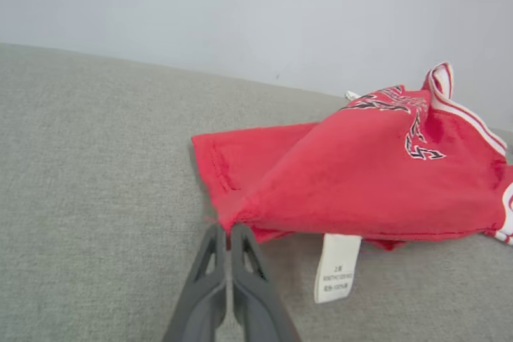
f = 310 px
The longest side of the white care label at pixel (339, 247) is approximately 3.3 cm.
